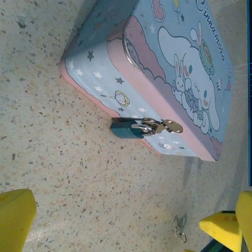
Taking depth into account, what's the distance between the spot at pixel 100,213 and the tin seen at 174,68, in cm?
I'd say 14.6 cm.
depth of the spot at pixel 154,205
Report lengths in cm.
The camera is 25.5 cm from the spot at pixel 154,205.
How far is the tin seen at 174,68 from where the picture was taken, in cm?
15.0 cm or so.
Distance of the padlock seen at 123,128 from the lens, in cm?
I'd say 19.1 cm.
Work out how far the spot at pixel 100,213 is from the camera's viewpoint. Report lengths in cm.
Looks like 19.3 cm.
